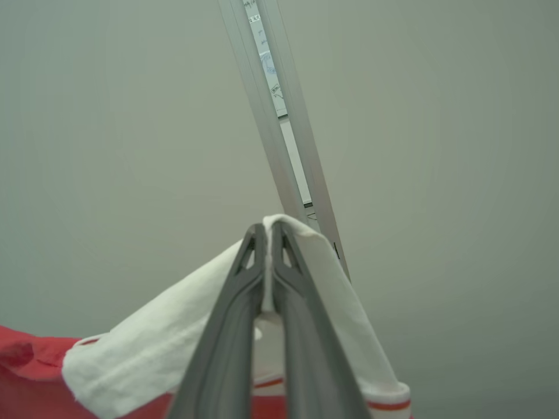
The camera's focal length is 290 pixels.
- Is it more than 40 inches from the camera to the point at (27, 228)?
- Nope
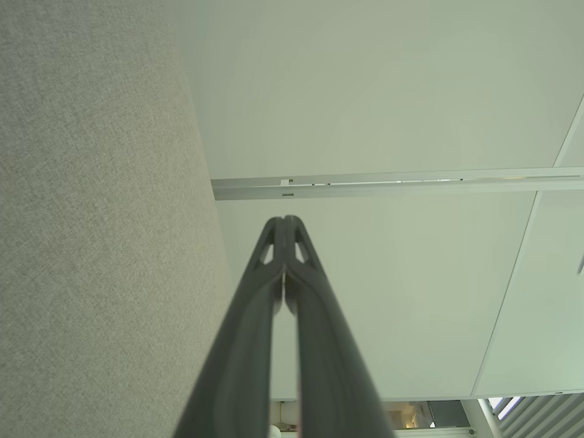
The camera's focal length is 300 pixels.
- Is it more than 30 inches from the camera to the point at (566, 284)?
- Yep
